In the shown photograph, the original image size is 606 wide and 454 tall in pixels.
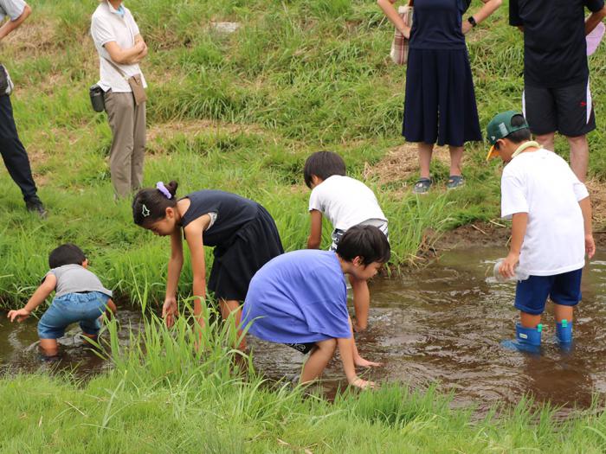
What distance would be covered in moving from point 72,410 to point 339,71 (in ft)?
39.7

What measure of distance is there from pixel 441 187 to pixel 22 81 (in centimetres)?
741

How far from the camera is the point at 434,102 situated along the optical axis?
15.3 meters

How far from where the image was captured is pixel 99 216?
1411 centimetres

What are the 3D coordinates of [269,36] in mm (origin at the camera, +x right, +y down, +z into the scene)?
(-391, -2237, 20656)

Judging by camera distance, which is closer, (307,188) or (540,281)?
(540,281)

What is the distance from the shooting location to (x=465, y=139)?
15.3 metres

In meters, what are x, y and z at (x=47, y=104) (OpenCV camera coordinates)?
(-2.88, -1.38, 19.78)

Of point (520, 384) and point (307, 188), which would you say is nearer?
point (520, 384)

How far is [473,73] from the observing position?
18.7 metres

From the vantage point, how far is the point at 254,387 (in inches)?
310

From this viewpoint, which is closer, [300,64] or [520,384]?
[520,384]

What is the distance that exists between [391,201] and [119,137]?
229 centimetres

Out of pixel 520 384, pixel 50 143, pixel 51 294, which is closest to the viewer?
pixel 520 384

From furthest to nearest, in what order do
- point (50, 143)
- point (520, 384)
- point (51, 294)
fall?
1. point (50, 143)
2. point (51, 294)
3. point (520, 384)

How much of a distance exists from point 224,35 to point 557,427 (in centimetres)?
1372

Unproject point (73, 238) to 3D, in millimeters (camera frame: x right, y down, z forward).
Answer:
(-1784, 87, 13656)

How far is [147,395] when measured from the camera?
776cm

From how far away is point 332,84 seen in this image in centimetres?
1903

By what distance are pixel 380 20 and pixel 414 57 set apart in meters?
5.31

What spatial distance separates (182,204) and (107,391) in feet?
6.95

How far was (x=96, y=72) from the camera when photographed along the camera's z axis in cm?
2109

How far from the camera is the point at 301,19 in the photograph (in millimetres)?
20922
